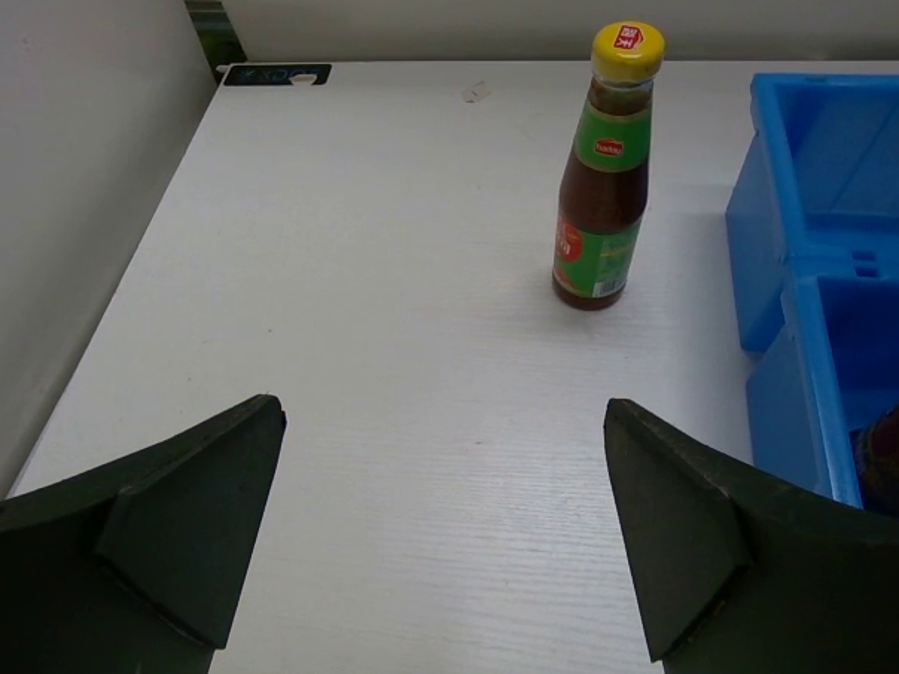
Question: How far in front of the tool tip does the blue bin at column 837, row 213 sit along the gripper's pointing direction, ignoring sideways offset in centimetres?
Answer: 27.6 centimetres.

Question: Does the sauce bottle at column 602, row 197 lie on the left-hand or right-hand side of the gripper?
Answer: Right.

Question: How far to go forward till I'm level with the sauce bottle at column 602, row 197 in centimetres?
Answer: 19.0 centimetres.

Question: The gripper needs to line up with the blue bin at column 837, row 213; what side-to-side move does that take in centimetres?
Answer: Right 28.9 centimetres.

